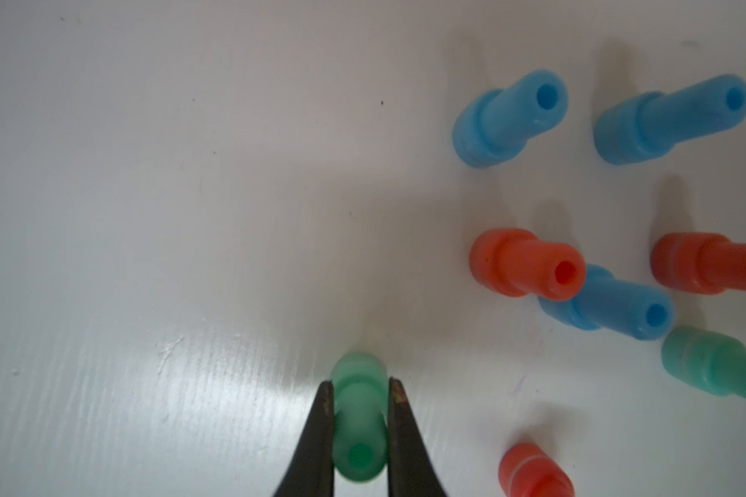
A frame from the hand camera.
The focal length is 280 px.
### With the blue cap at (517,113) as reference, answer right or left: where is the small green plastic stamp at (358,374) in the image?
left

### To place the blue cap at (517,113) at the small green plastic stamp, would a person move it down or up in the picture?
down

